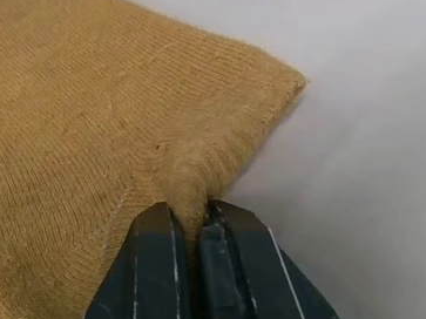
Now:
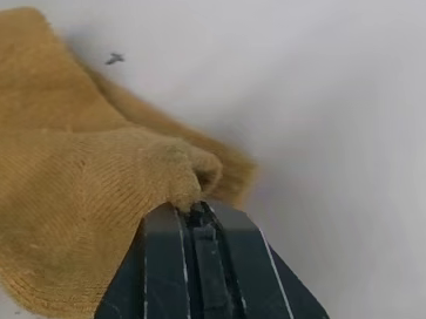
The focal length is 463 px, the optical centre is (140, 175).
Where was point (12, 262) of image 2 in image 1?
moved
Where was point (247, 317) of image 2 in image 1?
on the gripper
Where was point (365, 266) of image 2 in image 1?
out of view
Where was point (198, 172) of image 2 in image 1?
moved
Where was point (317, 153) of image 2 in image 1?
hidden
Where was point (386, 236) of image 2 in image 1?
out of view
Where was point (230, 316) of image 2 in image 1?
on the gripper
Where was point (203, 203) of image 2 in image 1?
on the gripper
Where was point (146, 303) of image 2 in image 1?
on the gripper
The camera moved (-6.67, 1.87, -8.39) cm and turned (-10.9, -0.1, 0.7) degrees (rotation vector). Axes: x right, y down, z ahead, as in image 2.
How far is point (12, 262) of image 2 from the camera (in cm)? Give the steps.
Same point in image 1: it moved, so can't triangulate
Depth ≈ 12.6 cm
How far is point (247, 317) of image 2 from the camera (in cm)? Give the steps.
Same point in image 1: it moves with the camera, so can't triangulate
Depth ≈ 6.1 cm
